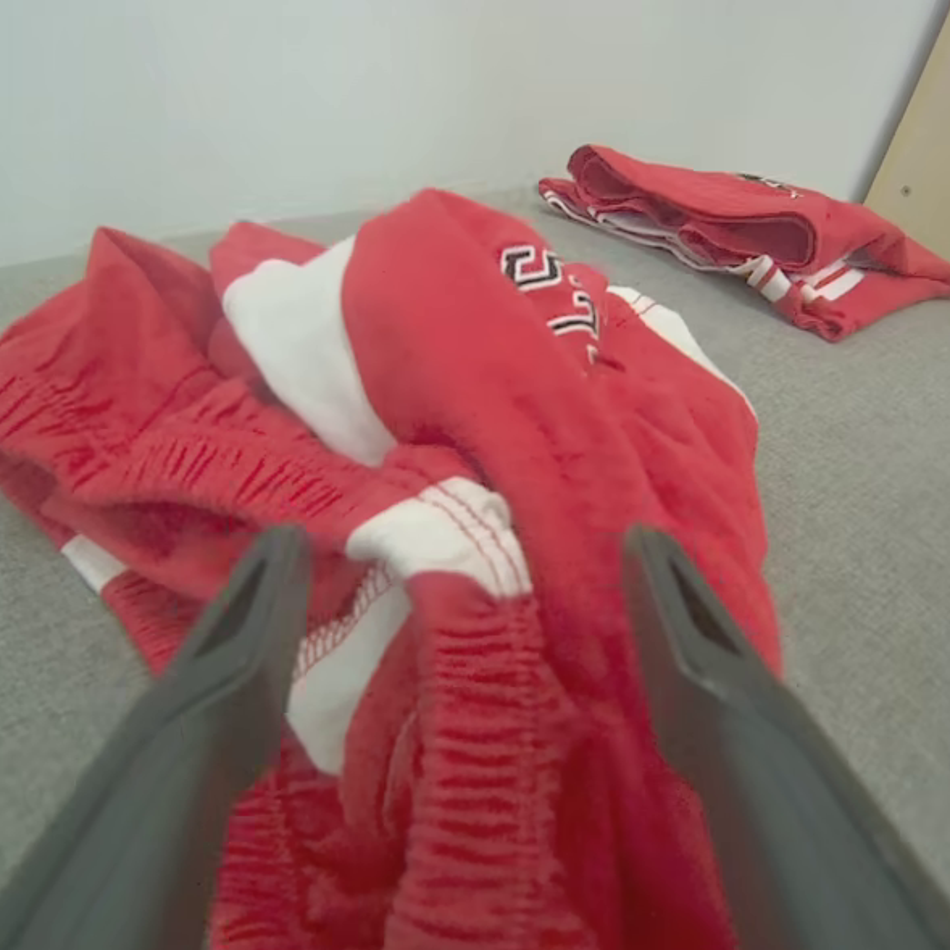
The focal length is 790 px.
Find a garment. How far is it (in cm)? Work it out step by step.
Pixel: (762, 229)
Opposite edges: (579, 147), (912, 304)
Size in pixels = √((912 − 579)² + (304 − 147)²) = 368 px
Real size ≈ 19.6 cm
Depth = focal length × real size / size in pixels = 790 × 19.6 / 368 = 42.1 cm
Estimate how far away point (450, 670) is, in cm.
10.6
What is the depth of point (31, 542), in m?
0.195
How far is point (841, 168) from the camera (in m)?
1.157
